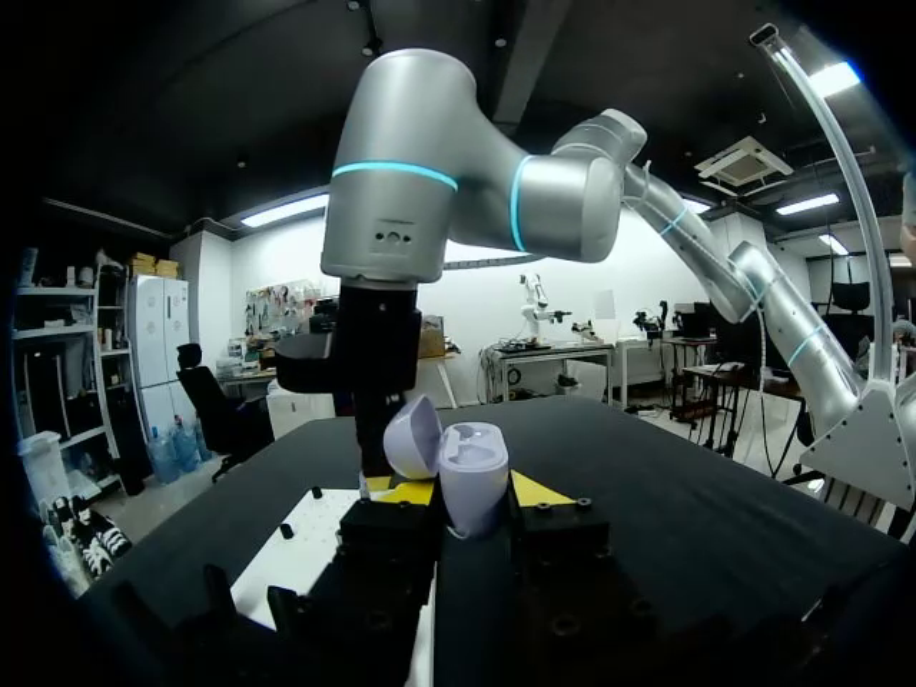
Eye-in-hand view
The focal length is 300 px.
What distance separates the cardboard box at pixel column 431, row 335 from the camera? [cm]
Roughly 247.6 cm.
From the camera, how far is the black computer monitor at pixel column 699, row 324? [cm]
Roughly 232.1 cm.
